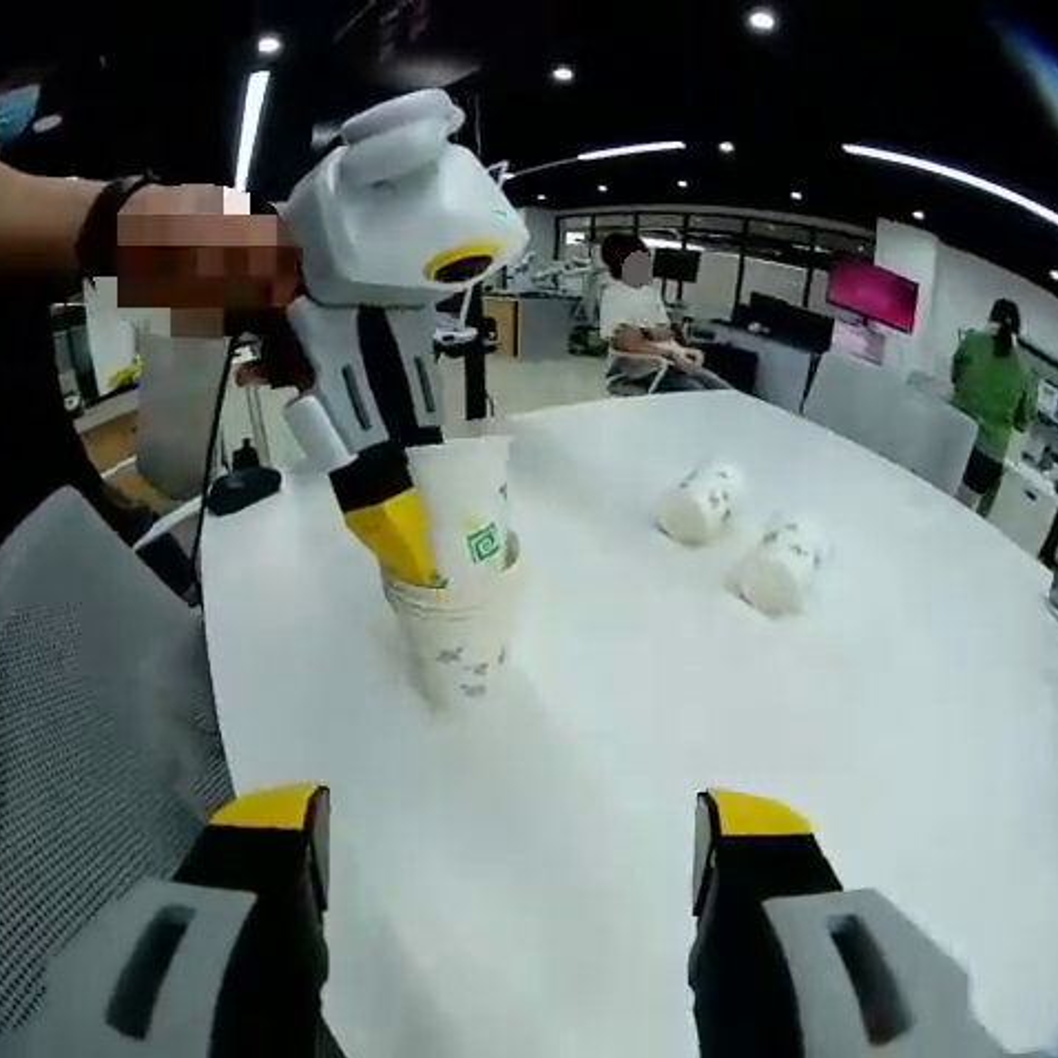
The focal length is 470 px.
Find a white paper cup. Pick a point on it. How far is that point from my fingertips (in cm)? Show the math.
Where the fingertips would meet: pixel (547, 756), depth: about 12.8 cm
White paper cup: pixel (459, 625), depth: about 22.7 cm
Ahead = object depth - fingertip depth = 22.7 - 12.8 = 9.9 cm
Right of the fingertips: about -3.6 cm
Down from the fingertips: about -2.6 cm
Total distance = sqrt(ahead^2 + right^2 + down^2) = sqrt(9.9^2 + (-3.6)^2 + (-2.6)^2) = 10.9 cm
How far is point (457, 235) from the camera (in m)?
0.13
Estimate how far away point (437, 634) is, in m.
0.23
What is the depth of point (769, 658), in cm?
31.0
